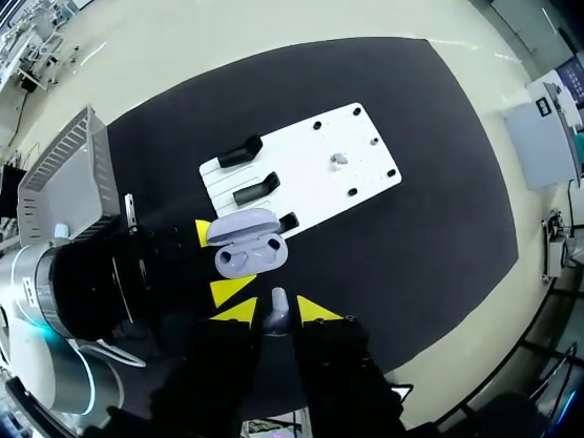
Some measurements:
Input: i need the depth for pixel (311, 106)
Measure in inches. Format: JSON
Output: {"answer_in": 13.5}
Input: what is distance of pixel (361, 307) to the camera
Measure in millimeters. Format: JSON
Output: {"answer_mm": 321}
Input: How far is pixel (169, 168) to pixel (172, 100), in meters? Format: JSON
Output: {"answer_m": 0.142}
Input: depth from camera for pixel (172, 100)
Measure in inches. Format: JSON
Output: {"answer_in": 12.9}
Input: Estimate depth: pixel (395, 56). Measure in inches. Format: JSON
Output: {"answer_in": 14.7}
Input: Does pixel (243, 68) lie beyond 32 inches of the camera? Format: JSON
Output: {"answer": false}
